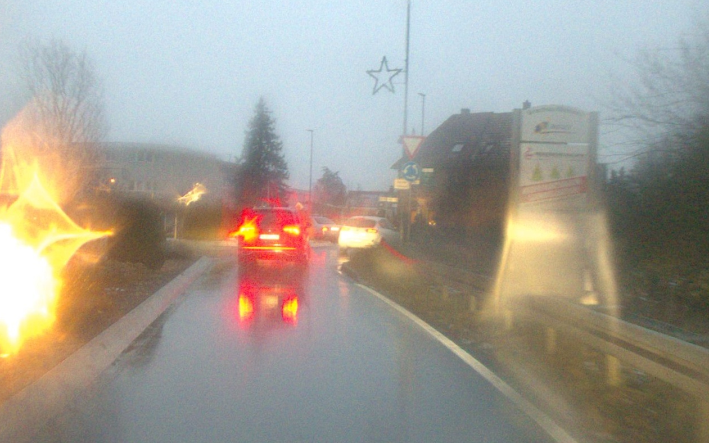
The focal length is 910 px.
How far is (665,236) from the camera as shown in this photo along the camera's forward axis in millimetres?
11176

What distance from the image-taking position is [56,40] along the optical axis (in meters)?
11.4

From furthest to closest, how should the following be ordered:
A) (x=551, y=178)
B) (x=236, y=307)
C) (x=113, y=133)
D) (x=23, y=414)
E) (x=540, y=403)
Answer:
(x=236, y=307) → (x=551, y=178) → (x=113, y=133) → (x=540, y=403) → (x=23, y=414)

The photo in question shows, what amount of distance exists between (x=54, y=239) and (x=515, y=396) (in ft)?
22.0

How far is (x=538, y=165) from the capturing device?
1284 cm

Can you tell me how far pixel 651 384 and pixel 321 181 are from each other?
2720 inches

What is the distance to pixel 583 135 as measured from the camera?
505 inches

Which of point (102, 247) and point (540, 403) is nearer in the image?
point (540, 403)

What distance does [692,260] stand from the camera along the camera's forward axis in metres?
11.7

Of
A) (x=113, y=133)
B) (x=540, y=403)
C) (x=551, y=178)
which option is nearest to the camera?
(x=540, y=403)

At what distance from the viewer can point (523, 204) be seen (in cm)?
1282

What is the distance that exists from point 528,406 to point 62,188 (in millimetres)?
6721

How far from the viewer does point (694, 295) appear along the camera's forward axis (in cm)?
910

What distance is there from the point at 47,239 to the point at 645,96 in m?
10.4

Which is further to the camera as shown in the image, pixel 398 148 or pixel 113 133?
pixel 398 148

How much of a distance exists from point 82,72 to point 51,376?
4.94 meters

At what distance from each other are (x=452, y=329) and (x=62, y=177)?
210 inches

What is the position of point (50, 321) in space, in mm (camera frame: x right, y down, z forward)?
(-3719, 1169, 11096)

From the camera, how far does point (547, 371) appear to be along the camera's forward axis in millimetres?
8990

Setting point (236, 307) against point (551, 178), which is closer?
point (551, 178)

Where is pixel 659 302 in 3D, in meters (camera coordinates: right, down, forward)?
(3.65, 0.92, 10.92)

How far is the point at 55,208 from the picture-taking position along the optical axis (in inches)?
451

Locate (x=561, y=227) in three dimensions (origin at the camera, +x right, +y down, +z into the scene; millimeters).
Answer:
(2928, 79, 12877)
